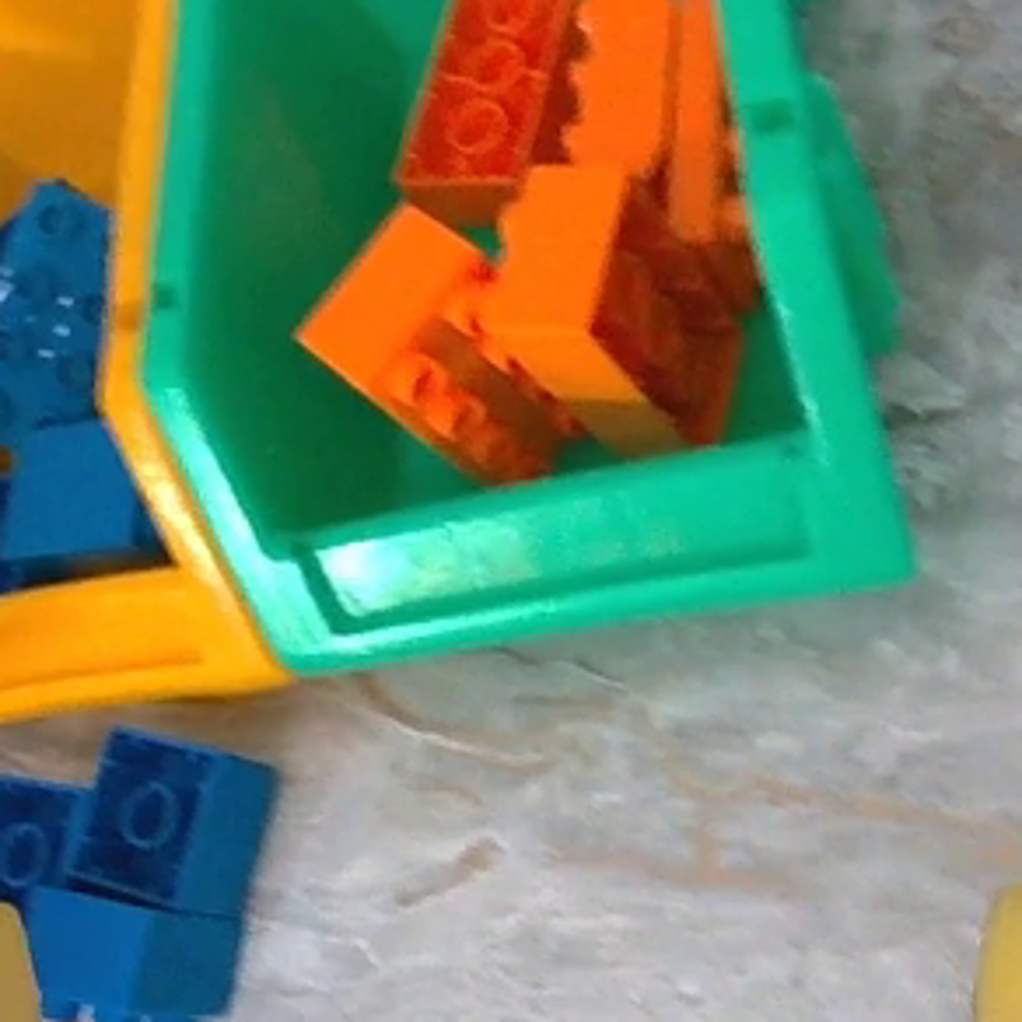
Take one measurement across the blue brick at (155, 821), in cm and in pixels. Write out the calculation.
Physical span ≈ 3.7 cm
Endpoints: (88, 804), (257, 847)
Span in pixels = √((257 - 88)² + (847 - 804)²) = 174 px
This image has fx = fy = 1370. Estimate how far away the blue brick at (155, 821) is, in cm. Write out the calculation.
Distance = focal length × physical span / span in pixels = 1370 × 3.7 / 174 = 29.1 cm
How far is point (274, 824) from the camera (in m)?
0.291
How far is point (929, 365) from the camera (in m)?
0.260
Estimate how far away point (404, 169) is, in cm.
30.6
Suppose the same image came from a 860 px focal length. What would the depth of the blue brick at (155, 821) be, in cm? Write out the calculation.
Distance = focal length × physical span / span in pixels = 860 × 3.7 / 174 = 18.3 cm
